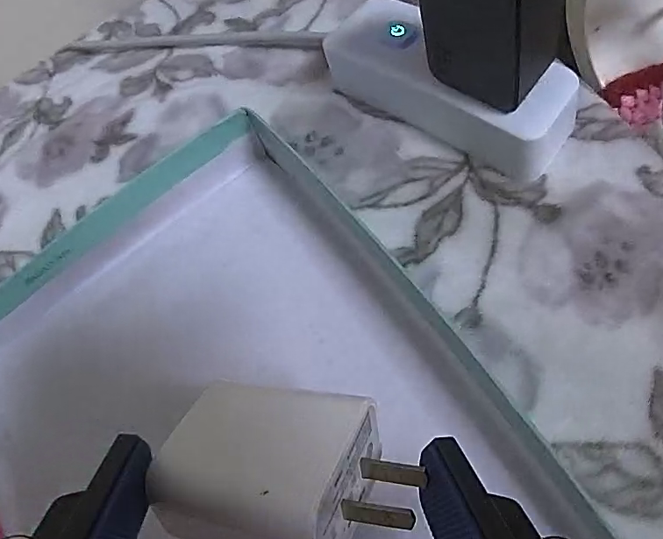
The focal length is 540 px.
As the crow flies, the white plug charger at [271, 487] to the point at [386, 3] is 23 centimetres.
The depth at the point at [295, 423] is 12 centimetres.
The camera's distance to the white plug charger at [271, 487] comes out to 10 centimetres.
Checking the point at [615, 195] against the point at [386, 3], the farther from the camera turns out to be the point at [386, 3].
The point at [353, 5] and the white power strip at [454, 120] sit about 13 centimetres from each other.
The point at [295, 423] and the point at [652, 355] are 13 centimetres apart.
